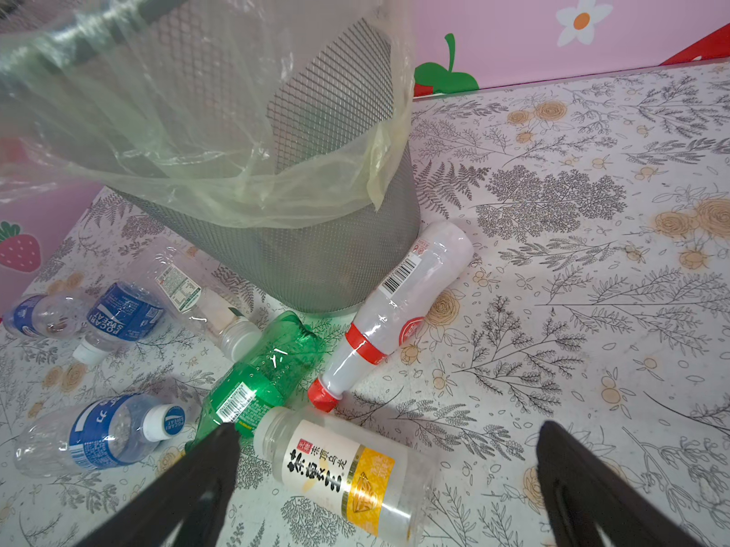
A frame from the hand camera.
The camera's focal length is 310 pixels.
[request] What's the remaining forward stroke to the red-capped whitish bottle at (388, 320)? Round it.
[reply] Roughly 0.17 m ahead of the tips.
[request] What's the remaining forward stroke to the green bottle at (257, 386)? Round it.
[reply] Roughly 0.14 m ahead of the tips.
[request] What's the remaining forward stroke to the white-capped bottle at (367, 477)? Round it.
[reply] Roughly 0.07 m ahead of the tips.
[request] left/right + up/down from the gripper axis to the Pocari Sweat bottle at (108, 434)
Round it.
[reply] The gripper should go 0.26 m left and 0.17 m down.
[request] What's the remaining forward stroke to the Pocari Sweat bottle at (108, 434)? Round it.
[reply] Roughly 0.13 m ahead of the tips.
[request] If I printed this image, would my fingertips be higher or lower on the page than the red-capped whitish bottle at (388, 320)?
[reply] In the image, the fingertips appear lower than the red-capped whitish bottle at (388, 320).
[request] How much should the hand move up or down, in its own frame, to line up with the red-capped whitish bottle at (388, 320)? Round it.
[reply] It's 0.08 m down.
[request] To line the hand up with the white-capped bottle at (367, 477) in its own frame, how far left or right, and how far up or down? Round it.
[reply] The alignment correction needed for the white-capped bottle at (367, 477) in the gripper frame is 0.01 m left and 0.13 m down.
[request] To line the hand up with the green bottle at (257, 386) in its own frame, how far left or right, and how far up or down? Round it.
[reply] In the gripper frame, pointing the fingers straight at the green bottle at (257, 386) calls for a shift of 0.11 m left and 0.13 m down.
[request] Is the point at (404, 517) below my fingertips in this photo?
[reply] Yes.
